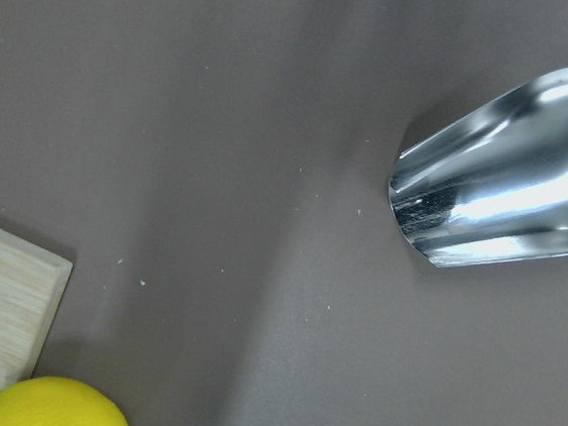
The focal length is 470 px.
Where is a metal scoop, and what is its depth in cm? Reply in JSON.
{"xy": [526, 196], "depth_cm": 26.4}
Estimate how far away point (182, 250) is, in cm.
29.3
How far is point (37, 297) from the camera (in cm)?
28.4
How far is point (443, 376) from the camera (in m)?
0.294
